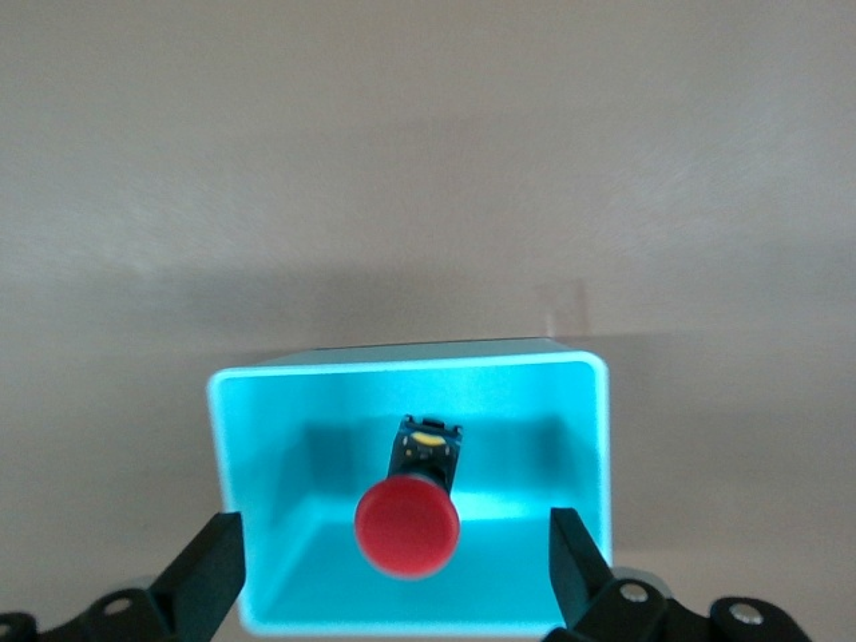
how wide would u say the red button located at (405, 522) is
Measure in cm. Best guess: 3.7 cm.
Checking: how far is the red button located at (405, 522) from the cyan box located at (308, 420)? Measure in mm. It comes to 98 mm.
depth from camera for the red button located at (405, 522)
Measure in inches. Somewhere near 7.1 in.
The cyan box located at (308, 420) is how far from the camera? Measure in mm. Looks like 261 mm.
